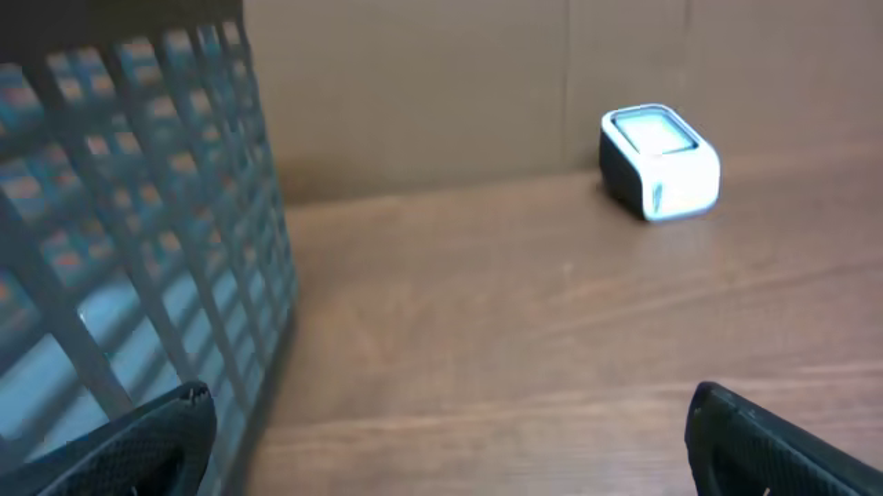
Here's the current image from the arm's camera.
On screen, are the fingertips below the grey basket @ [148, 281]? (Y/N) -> Y.
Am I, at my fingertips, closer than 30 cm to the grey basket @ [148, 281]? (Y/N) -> Y.
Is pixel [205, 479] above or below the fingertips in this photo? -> Below.
